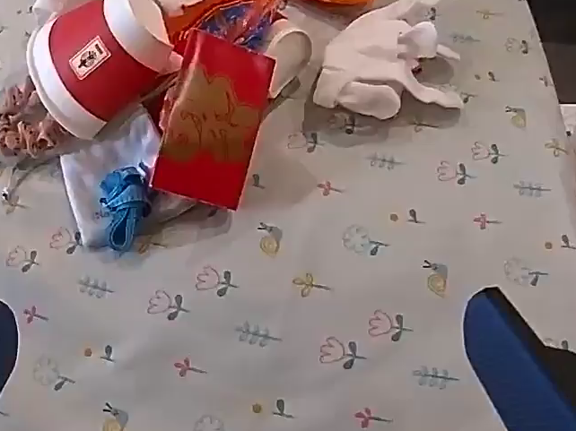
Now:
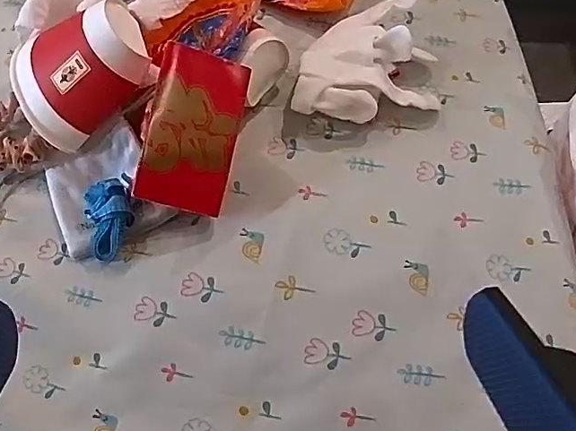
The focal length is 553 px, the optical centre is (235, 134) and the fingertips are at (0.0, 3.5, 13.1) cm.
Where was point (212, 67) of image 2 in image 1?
[235, 57]
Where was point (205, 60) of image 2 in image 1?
[229, 49]
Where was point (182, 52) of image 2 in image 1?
[205, 40]
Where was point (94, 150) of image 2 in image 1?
[111, 138]
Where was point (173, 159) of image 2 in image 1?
[193, 150]
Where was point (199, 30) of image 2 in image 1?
[222, 18]
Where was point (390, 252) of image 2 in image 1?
[409, 251]
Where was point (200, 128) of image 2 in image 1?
[221, 118]
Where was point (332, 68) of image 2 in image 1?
[356, 62]
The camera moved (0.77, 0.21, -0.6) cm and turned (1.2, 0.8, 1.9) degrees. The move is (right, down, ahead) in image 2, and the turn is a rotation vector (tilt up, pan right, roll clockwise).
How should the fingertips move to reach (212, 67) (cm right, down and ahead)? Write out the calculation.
Same point in image 1: (235, 57)
Lens distortion: small
Corrected for the turn = (235, 57) rotated by (-1.2, -0.8, -1.9) degrees = (225, 69)
Shift in x = 225 − 212 = 13 px
Pixels from centre = 225 − 235 = -10 px
Depth = (focal length × move right − pixels from centre × move ahead) / shift = (553 × 0.77 − (-10) × (-0.6)) / 13 = (425.81 − 6) / 13 = 419.81 / 13 = 32.3 cm
Right of the camera = (x − centre x) × depth / focal length = (212 − 235) × 32.3 / 553 = -1.3 cm
Down from the camera = (y − centre y) × depth / focal length = (67 − 134) × 32.3 / 553 = -3.9 cm
From the fingertips = (right, down, depth) − fingertips = (-1.3, -3.9, 32.3) − (0.0, 3.5, 13.1) = (-1.3, -7.4, 19.2) cm
If I closed now, would that point be between the fingertips? no
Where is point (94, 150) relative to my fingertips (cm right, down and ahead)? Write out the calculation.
Same point in image 1: (111, 138)
Lens distortion: small
Corrected for the turn = (111, 138) rotated by (-1.2, -0.8, -1.9) degrees = (103, 154)
Shift in x = 103 − 94 = 9 px, too small to triangulate
Depth by eye ≈ 36.4 cm
Right of the camera ≈ -9.5 cm
Down from the camera ≈ 1.1 cm
From the fingertips = (right, down, depth) − fingertips = (-9.5, 1.1, 36.4) − (0.0, 3.5, 13.1) = (-9.5, -2.4, 23.3) cm
If I closed now, would that point be between the fingertips? no
